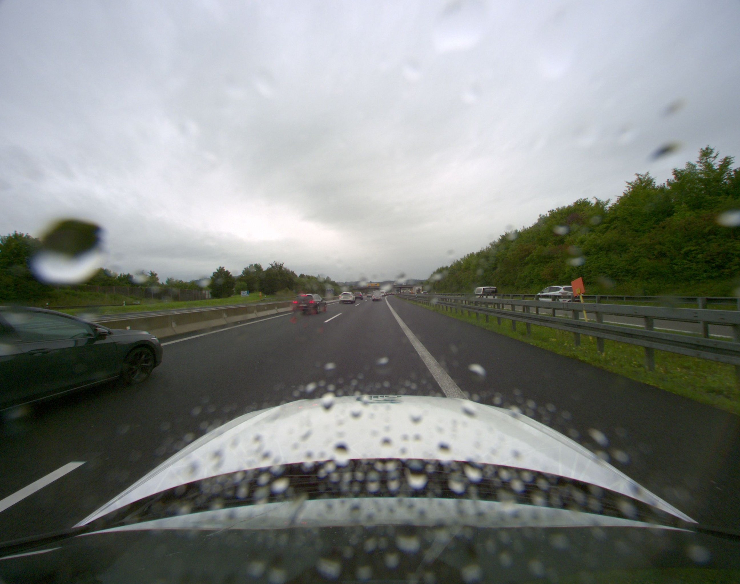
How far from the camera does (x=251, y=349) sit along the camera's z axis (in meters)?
7.64

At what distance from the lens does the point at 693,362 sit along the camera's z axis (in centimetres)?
623

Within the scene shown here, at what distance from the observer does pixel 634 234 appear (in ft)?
84.2

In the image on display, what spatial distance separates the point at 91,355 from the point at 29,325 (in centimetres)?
78

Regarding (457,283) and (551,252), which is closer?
(551,252)

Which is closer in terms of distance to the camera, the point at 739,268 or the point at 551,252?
the point at 739,268

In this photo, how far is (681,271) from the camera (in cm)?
2063

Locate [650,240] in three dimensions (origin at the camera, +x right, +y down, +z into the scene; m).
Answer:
(22.46, -4.00, 22.61)

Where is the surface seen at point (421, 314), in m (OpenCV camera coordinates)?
(3.13, 1.58, 18.62)

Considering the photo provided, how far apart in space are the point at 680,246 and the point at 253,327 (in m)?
29.6

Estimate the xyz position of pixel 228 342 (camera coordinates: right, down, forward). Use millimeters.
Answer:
(-4644, 1637, 8789)

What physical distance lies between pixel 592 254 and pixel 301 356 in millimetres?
34119

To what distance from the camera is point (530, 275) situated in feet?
128

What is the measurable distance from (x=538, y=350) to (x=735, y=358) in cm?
329

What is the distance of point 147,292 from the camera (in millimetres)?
74170

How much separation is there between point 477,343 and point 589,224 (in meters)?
39.8

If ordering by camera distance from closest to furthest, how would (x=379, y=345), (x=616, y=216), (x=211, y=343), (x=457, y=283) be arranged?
(x=379, y=345) < (x=211, y=343) < (x=616, y=216) < (x=457, y=283)

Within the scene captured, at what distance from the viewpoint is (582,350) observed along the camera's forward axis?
716 cm

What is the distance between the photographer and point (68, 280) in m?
47.6

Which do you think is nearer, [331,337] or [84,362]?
[84,362]

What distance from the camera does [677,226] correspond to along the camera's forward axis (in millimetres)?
20200

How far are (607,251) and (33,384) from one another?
3652 cm

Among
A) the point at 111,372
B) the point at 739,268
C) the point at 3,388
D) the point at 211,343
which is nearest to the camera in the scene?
the point at 3,388
